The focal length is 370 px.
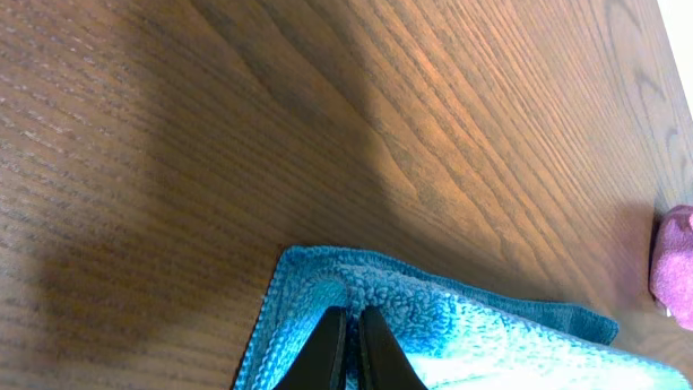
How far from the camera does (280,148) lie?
12.9cm

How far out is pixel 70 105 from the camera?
0.093 m

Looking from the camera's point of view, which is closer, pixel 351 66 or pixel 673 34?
pixel 351 66

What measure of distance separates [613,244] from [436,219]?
26.0 centimetres

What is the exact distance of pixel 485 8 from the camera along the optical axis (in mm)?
198

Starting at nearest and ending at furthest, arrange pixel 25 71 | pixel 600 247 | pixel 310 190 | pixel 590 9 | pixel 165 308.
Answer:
pixel 25 71
pixel 165 308
pixel 310 190
pixel 590 9
pixel 600 247

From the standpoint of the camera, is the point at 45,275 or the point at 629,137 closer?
the point at 45,275

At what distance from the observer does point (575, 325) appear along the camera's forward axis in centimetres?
27.3

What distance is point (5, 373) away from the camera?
8.8 cm

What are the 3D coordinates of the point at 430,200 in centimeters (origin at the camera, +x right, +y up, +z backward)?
(4.1, -0.3, -17.8)

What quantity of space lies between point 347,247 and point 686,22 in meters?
0.521

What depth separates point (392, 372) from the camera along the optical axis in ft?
0.199

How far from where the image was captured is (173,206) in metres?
0.109

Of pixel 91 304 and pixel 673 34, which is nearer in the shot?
pixel 91 304

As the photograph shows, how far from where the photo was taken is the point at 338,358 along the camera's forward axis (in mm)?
68

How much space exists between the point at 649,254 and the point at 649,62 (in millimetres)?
212

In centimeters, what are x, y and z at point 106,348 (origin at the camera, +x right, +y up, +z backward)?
(-6.6, -4.2, -10.1)

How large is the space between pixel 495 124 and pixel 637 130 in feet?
0.858

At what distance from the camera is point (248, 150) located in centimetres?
12.2

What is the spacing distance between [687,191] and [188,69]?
66.9 centimetres

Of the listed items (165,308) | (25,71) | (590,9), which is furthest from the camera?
(590,9)

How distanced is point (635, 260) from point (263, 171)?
428mm

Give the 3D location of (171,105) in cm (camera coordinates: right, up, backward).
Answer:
(-5.1, 2.6, -10.7)
